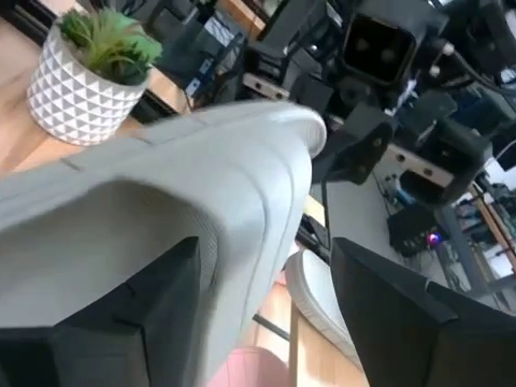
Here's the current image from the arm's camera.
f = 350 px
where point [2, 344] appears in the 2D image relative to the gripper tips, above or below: Below
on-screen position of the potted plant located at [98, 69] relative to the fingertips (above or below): Above
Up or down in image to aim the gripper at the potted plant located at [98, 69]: Up
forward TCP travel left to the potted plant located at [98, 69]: 36 centimetres
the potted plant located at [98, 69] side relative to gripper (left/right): Left
